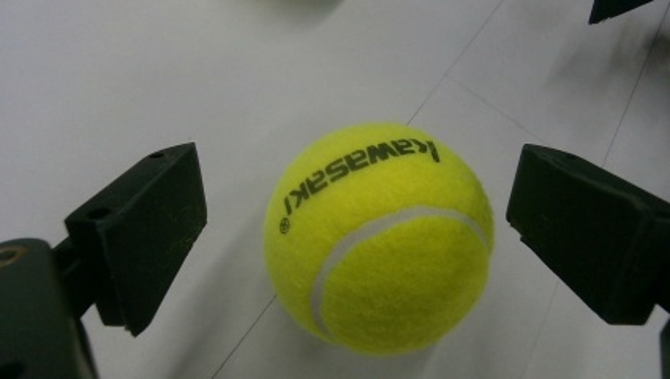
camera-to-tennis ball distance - 0.074 metres.
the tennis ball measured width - 0.057 metres.
